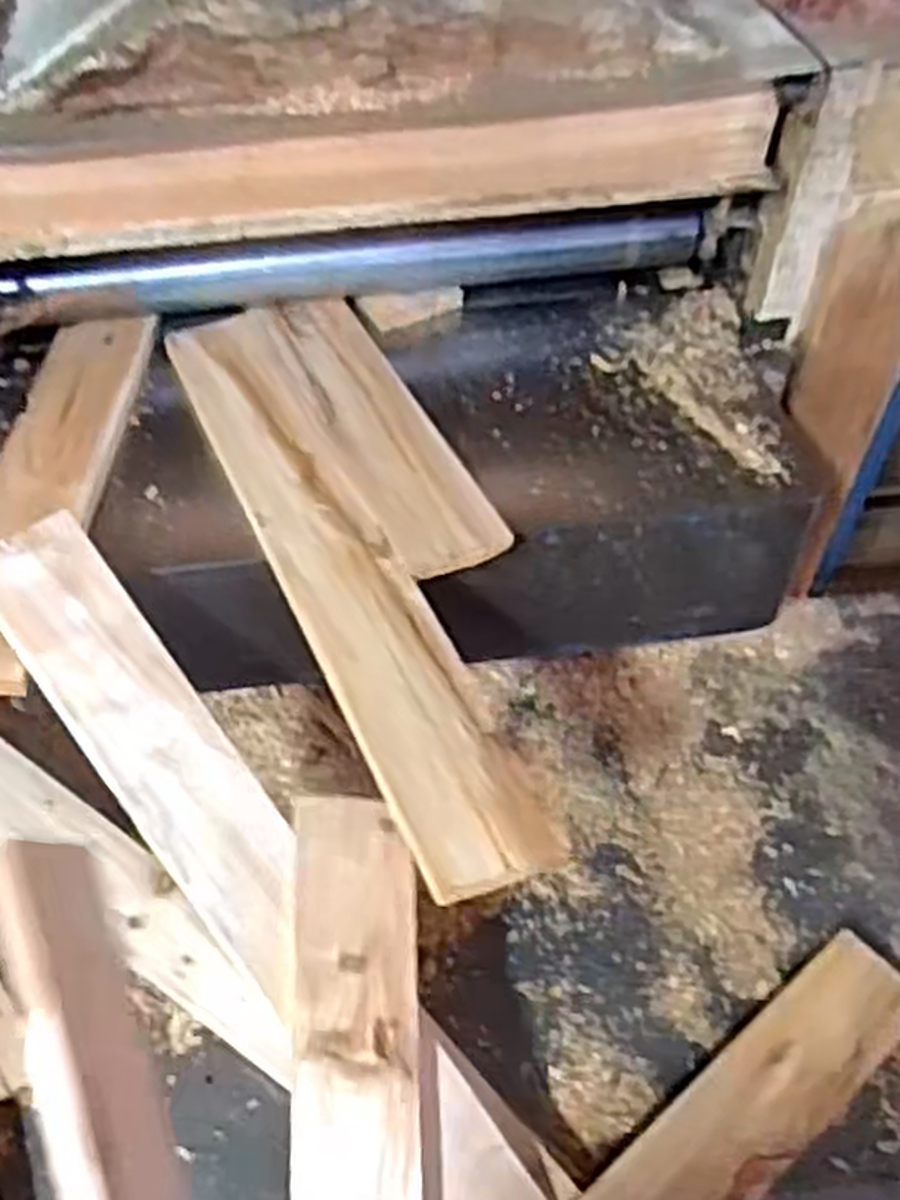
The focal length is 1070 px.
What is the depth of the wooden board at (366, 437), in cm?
70.1
